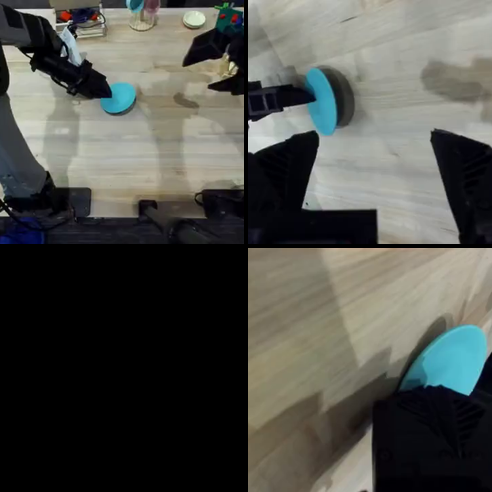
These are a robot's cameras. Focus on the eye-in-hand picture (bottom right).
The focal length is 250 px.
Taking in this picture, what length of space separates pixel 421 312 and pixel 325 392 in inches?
3.43

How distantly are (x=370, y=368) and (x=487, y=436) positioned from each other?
74 mm

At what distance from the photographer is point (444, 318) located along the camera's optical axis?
195 millimetres

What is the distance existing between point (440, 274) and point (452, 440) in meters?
0.102

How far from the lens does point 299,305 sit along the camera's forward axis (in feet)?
0.248

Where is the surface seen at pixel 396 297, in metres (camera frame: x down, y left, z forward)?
(-0.036, -0.013, 0.123)

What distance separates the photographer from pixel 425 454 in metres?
0.127

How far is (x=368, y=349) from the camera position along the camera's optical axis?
0.124m

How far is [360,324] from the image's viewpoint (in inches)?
4.27

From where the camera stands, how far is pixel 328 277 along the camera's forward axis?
80 mm

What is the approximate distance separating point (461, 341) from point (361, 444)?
0.365ft

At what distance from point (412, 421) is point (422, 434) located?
0.011 meters

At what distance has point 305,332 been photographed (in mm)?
83

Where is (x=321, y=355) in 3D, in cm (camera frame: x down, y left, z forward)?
(-0.6, 1.9, 9.6)

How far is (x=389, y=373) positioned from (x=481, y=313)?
24.3 cm

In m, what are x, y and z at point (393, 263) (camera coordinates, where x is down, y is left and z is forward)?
(-0.046, -0.010, 0.109)

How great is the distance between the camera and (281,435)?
3.81 inches

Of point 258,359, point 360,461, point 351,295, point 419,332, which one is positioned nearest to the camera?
point 258,359

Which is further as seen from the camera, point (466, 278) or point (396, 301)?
point (466, 278)

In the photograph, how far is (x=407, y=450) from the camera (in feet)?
0.425

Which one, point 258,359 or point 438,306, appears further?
point 438,306

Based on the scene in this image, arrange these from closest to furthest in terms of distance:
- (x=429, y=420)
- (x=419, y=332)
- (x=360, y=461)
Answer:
(x=429, y=420), (x=419, y=332), (x=360, y=461)
